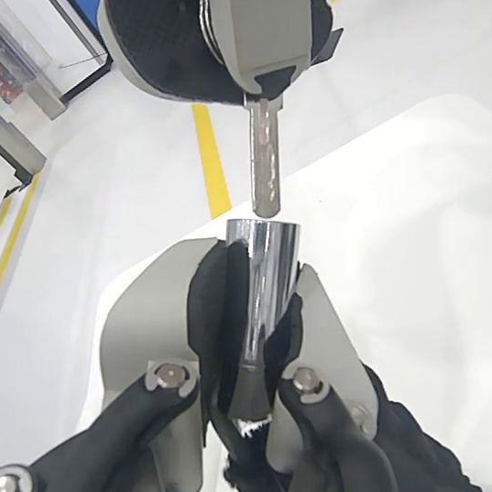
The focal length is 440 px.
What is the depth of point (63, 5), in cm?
439.5
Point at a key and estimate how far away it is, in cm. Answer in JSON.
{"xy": [267, 169], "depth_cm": 11.2}
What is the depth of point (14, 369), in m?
1.98
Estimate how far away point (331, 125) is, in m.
1.83
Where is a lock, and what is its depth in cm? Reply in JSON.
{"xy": [267, 261], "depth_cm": 10.8}
